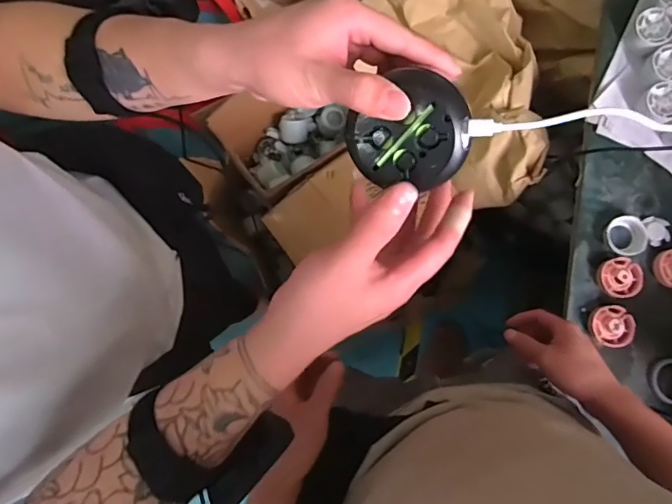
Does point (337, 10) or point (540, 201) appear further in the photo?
point (540, 201)

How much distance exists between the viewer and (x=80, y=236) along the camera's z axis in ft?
1.331

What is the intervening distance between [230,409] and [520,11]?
2.963 feet

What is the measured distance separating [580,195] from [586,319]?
180 mm

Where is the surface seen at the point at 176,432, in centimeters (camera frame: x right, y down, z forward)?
(-9.5, 10.7, 32.0)

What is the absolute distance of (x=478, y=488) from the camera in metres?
0.358

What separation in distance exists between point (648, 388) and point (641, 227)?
0.709 feet

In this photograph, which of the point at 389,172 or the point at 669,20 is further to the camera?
the point at 669,20

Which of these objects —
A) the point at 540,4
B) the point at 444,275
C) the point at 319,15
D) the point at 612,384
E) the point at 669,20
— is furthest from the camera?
the point at 444,275

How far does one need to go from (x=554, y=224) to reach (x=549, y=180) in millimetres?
107

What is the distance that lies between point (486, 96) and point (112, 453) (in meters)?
0.820

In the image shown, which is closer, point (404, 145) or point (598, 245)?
point (404, 145)

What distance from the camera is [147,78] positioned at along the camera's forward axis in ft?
1.113

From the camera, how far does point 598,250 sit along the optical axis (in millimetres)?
683

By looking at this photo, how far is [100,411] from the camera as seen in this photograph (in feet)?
1.482

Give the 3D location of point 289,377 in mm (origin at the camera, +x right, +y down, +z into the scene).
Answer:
(-27, 75, 313)

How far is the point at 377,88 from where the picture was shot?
0.269 metres

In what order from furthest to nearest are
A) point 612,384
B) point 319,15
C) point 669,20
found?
point 669,20, point 612,384, point 319,15

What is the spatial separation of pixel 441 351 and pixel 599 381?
822mm

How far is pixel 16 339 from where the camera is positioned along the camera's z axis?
0.341 metres

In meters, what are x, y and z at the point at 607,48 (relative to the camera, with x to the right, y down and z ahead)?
(0.412, -0.308, 0.700)

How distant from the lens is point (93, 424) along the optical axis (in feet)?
1.460

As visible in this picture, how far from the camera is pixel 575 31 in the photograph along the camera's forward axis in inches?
32.38
